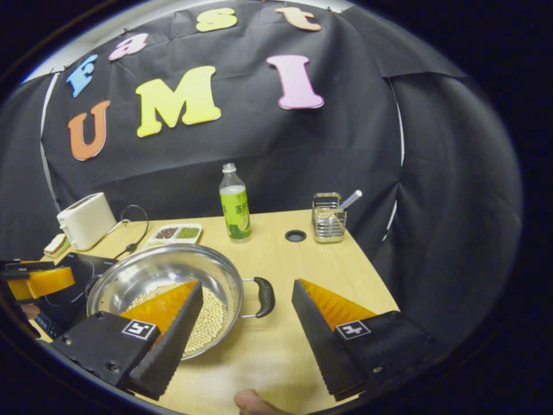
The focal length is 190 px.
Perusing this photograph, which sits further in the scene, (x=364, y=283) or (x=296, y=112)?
(x=296, y=112)

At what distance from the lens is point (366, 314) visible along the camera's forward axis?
84mm

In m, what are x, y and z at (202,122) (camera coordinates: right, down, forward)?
(-0.259, -0.362, 0.579)

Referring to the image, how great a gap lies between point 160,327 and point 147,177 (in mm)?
758

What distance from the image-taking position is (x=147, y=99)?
0.48 metres

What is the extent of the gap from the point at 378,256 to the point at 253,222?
0.81 m

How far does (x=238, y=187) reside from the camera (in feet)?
1.35

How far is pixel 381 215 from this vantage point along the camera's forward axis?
2.698 ft

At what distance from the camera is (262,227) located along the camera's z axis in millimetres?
534

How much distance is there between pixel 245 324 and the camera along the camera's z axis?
0.24 metres

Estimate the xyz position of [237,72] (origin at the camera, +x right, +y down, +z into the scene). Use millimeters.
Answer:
(-118, -580, 514)

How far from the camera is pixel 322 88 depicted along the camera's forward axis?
0.57 meters

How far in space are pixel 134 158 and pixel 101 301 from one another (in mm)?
654

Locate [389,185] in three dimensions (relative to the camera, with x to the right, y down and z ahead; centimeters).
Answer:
(54.4, -11.9, 75.8)

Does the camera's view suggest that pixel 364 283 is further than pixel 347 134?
No

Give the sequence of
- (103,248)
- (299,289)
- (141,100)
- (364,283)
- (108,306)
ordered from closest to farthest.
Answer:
(299,289)
(108,306)
(364,283)
(103,248)
(141,100)

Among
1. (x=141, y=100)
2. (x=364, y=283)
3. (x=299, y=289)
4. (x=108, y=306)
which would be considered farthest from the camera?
(x=141, y=100)

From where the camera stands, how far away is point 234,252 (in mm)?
427

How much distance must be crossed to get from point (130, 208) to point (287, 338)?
83.6cm

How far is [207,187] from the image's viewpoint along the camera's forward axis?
68.4 cm

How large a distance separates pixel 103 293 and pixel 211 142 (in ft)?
2.07

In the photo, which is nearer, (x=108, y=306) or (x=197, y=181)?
(x=108, y=306)

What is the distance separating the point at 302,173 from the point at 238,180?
355mm
